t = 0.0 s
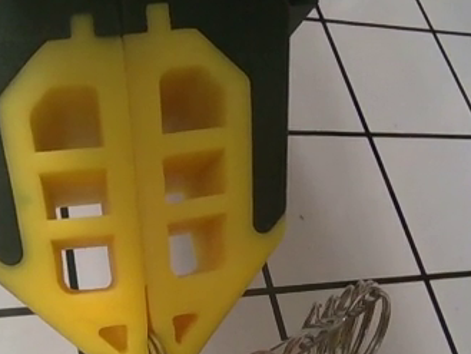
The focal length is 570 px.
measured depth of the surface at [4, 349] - 22.2 centimetres
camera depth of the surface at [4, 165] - 8.3 centimetres
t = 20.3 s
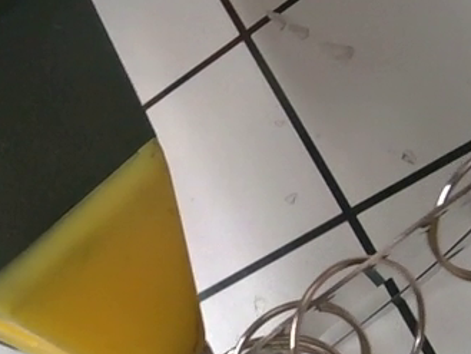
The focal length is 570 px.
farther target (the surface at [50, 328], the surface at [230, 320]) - the surface at [230, 320]
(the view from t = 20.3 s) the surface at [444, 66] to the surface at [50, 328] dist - 20.4 centimetres
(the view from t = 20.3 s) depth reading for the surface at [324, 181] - 24.2 centimetres
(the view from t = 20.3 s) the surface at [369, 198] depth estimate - 23.4 centimetres
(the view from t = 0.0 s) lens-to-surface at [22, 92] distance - 8.3 centimetres
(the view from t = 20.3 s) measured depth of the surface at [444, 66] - 23.8 centimetres
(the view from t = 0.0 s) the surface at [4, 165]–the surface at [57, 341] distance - 17.1 centimetres
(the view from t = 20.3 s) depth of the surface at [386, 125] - 24.0 centimetres
